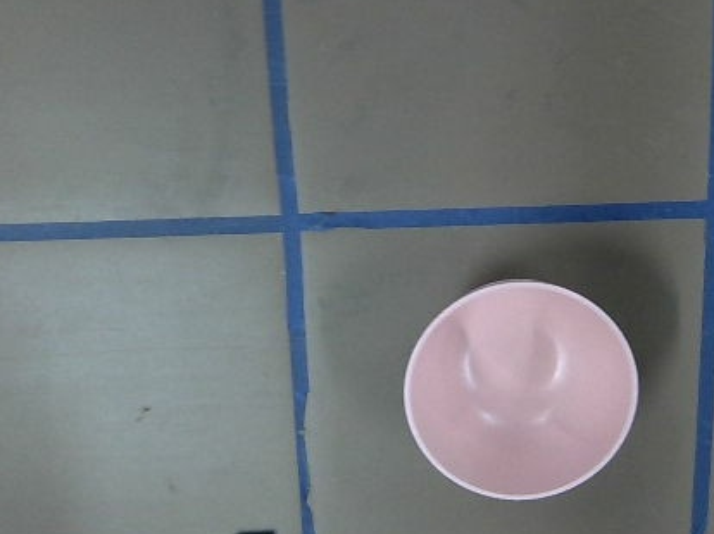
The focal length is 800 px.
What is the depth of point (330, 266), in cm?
45.4
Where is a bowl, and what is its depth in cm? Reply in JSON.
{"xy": [519, 388], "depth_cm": 46.6}
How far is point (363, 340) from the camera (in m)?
0.463
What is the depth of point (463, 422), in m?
0.454
